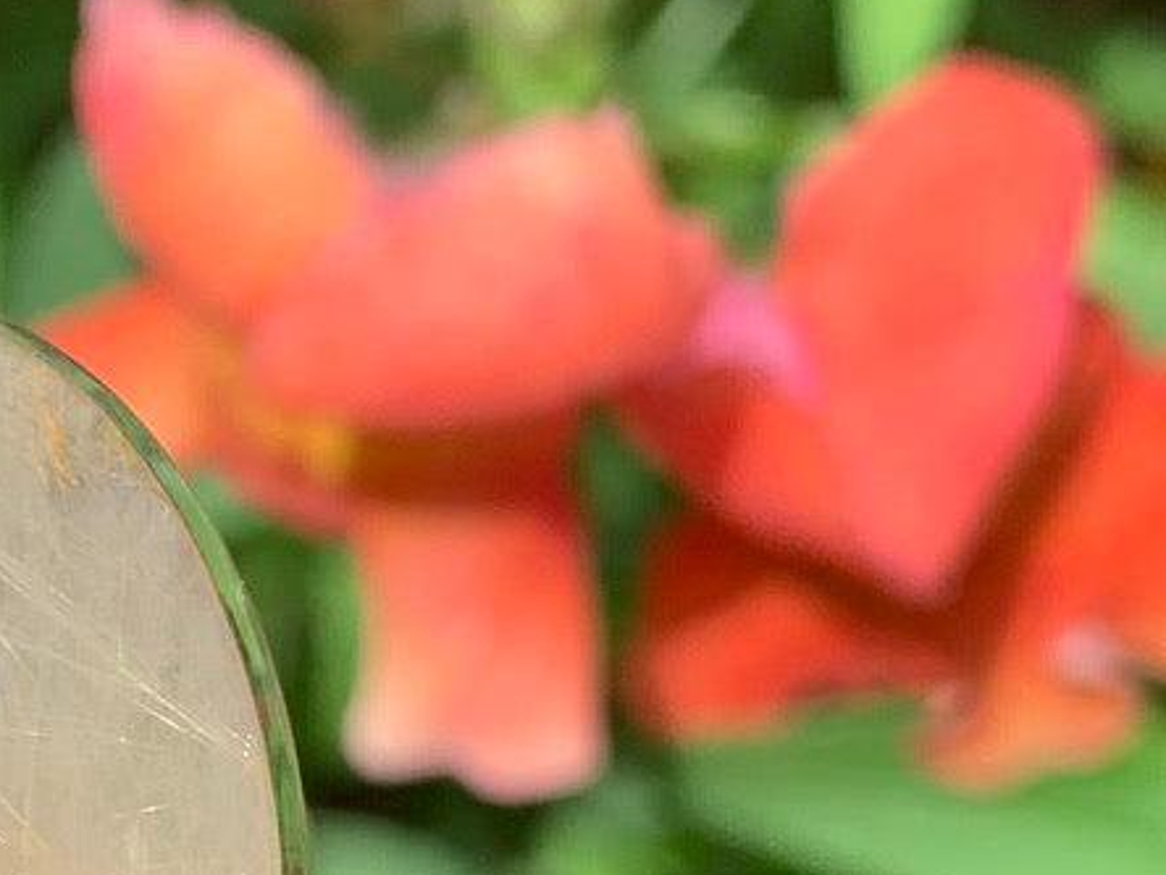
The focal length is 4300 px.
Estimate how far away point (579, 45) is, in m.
0.156
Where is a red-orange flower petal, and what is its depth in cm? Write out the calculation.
Location: (896, 335)
Edges: (770, 539), (1046, 82)
Size in pixels = sqrt((1046 - 770)^2 + (539 - 82)^2) = 534 px
True size: about 1.7 cm
Depth = focal length * true size / size in pixels = 4300 * 1.7 / 534 = 13.7 cm
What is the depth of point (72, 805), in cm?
11.3
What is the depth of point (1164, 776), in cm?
15.1
